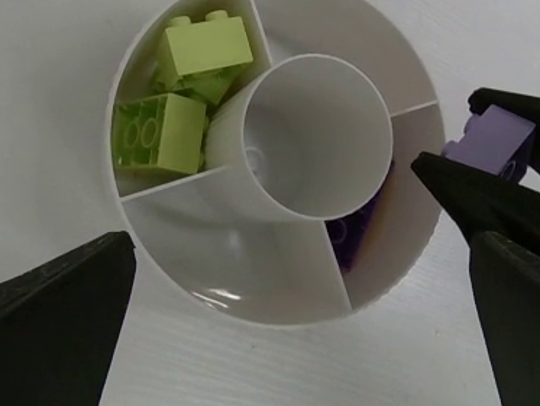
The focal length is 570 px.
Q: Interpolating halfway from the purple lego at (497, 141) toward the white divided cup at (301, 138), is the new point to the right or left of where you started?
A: Left
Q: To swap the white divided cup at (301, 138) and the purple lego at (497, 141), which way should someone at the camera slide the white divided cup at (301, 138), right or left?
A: Right
